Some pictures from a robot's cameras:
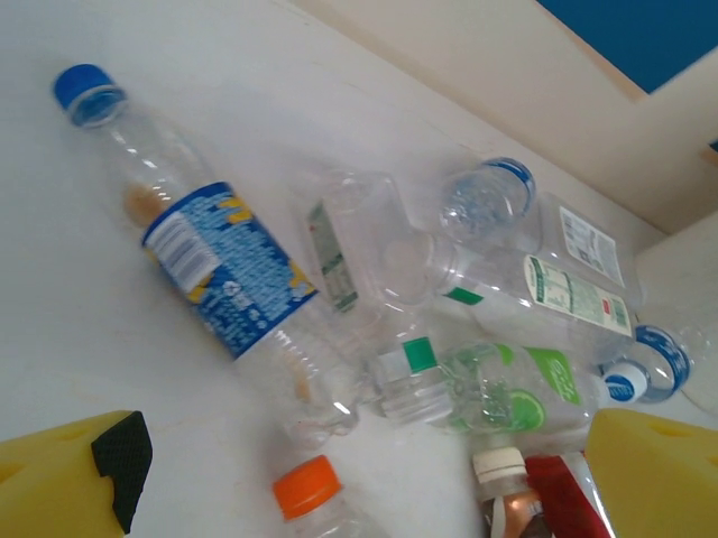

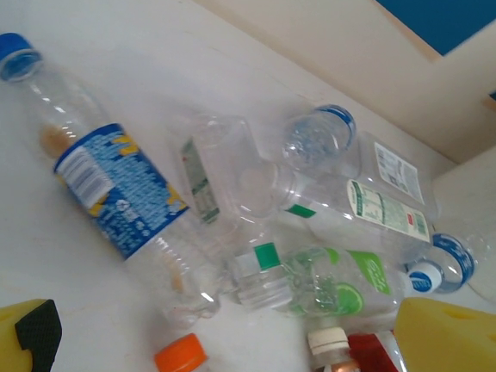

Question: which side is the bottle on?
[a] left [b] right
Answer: a

